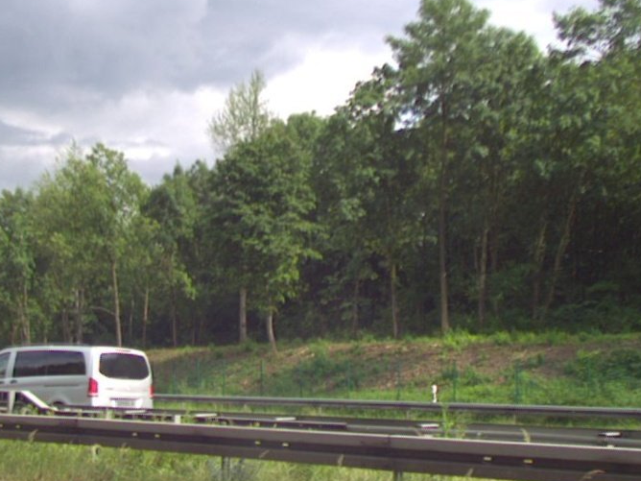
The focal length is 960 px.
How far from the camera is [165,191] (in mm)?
70562

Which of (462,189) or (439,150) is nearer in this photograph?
(439,150)

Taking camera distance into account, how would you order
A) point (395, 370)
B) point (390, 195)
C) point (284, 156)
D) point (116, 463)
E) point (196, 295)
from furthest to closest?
1. point (196, 295)
2. point (390, 195)
3. point (284, 156)
4. point (395, 370)
5. point (116, 463)

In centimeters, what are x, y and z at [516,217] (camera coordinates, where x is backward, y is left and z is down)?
(-5449, -1040, -111)

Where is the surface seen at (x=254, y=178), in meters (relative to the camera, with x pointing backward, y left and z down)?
(-47.62, 3.34, -2.96)

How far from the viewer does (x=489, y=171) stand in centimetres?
5323

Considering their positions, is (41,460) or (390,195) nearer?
(41,460)

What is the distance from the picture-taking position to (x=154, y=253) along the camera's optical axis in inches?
2736

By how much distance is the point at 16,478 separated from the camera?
33.9ft

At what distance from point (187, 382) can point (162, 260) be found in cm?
5897

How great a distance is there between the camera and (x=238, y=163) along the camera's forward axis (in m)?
48.5

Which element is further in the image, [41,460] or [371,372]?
[371,372]

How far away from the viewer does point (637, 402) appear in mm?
32126

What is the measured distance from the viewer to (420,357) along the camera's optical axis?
141 ft

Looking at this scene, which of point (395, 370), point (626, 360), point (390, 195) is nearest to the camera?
point (626, 360)

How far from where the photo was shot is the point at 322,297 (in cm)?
6587

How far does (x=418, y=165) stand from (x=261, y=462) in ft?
139

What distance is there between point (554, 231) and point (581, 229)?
179 cm

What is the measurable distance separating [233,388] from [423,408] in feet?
58.0

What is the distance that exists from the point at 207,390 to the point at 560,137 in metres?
38.4

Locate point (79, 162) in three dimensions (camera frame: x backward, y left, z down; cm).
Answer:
(-7138, 1826, -579)

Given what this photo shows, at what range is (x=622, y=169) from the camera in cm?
5645

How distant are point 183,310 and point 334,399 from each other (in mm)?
34844
